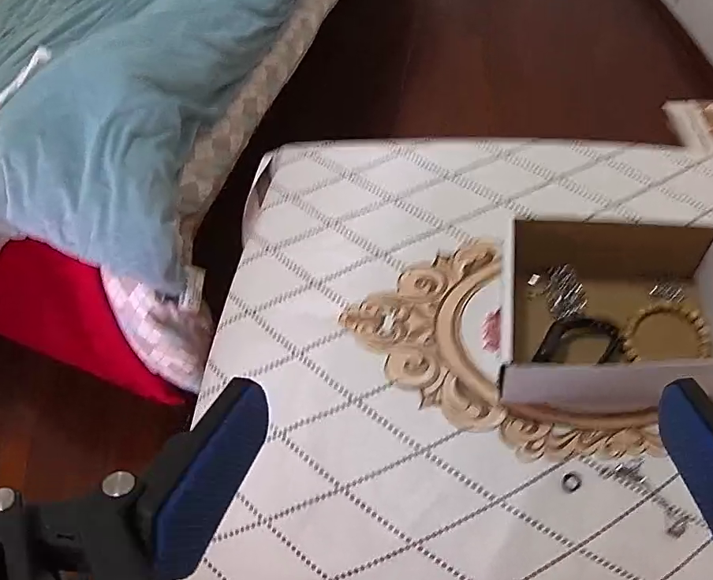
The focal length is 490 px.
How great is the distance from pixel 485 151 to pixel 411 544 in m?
0.38

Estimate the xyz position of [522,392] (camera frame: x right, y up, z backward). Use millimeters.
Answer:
(109, -71, -308)

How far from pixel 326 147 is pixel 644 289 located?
0.37 metres

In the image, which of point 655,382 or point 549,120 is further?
point 549,120

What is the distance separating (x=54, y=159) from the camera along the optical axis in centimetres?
40.1

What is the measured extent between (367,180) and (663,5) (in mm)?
1746

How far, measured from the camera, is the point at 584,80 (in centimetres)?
123.7

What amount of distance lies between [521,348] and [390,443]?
0.12 meters

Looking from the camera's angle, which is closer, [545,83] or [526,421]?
[526,421]

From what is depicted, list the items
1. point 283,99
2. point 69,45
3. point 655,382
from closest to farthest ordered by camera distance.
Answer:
point 655,382 < point 69,45 < point 283,99

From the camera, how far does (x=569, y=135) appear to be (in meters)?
1.12

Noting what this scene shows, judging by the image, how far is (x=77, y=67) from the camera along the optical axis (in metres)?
0.44

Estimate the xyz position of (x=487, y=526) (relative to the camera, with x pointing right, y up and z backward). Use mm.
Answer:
(79, -160, -287)

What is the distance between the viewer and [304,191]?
1.628ft

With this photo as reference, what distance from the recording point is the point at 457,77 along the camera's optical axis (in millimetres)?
1330

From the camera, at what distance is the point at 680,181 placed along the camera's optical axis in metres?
0.41

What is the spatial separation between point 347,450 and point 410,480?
50 millimetres

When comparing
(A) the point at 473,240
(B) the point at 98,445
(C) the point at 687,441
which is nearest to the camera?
(C) the point at 687,441

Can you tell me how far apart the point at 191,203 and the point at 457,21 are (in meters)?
1.43

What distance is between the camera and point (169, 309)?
519 millimetres

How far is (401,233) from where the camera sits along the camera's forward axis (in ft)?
1.44

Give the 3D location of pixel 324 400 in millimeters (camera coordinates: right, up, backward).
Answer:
(-26, -84, -364)
